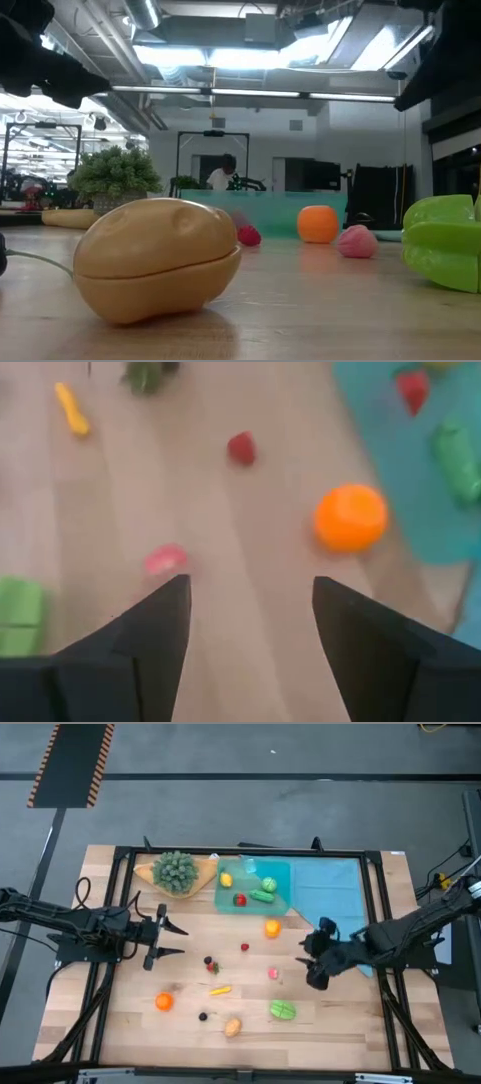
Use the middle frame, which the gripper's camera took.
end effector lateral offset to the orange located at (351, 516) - 8.1 cm to the right.
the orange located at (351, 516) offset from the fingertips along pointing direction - 13.4 cm.
